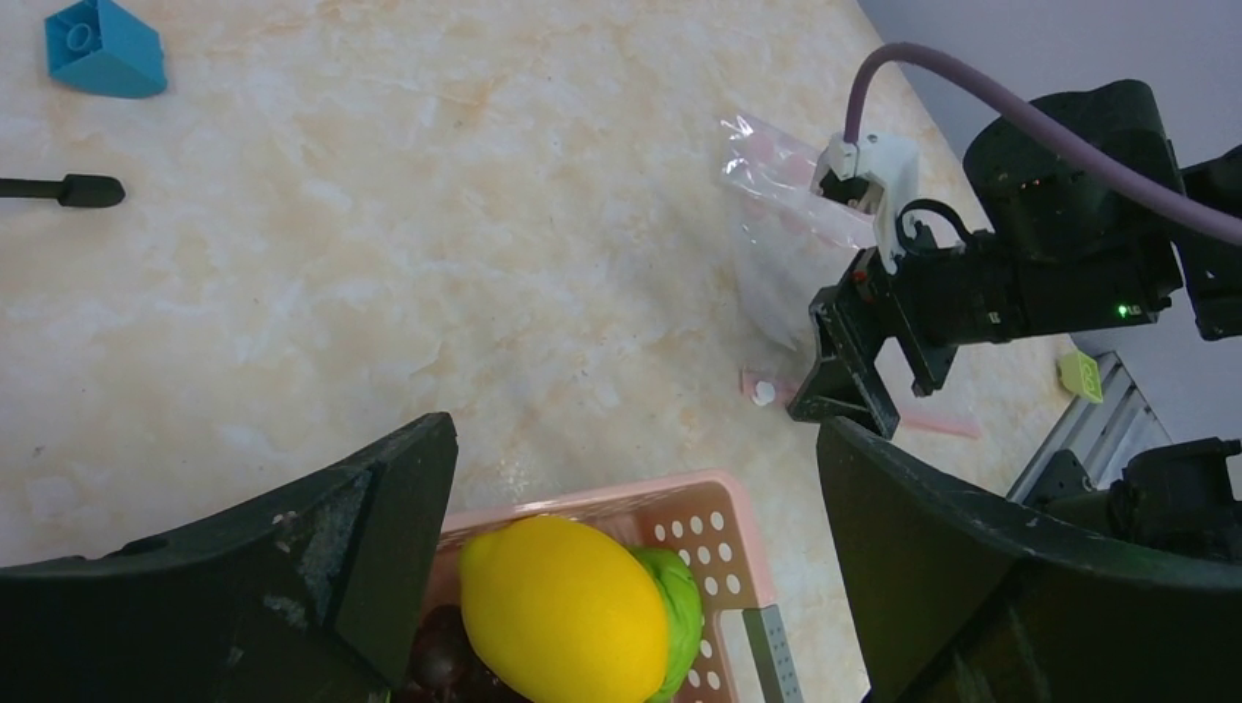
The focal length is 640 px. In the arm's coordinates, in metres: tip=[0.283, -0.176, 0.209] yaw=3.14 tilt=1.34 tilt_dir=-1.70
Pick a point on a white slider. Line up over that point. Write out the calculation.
White slider: pixel (763, 390)
Spot straight below the gripper: (496, 515)
Gap right in the picture ~ 0.205 m
Gap up in the picture ~ 0.119 m
Picture right, in the arm's axes = (cos(yaw), sin(yaw)) = (cos(3.14), sin(3.14)) = (-1.000, 0.002)
Picture up, in the arm's axes = (-sin(yaw), cos(yaw)) = (-0.002, -1.000)
Move = gap right * picture right + gap up * picture up = 0.205 * (-1.000, 0.002) + 0.119 * (-0.002, -1.000) = (-0.205, -0.119) m
Target = tip + move = (0.283, -0.176) + (-0.205, -0.119) = (0.078, -0.295) m
Distance to move = sqrt((-0.205)**2 + (-0.119)**2) = 0.237 m
Lined up to begin with (within 0.02 m)? 0.237 >= 0.02, so no
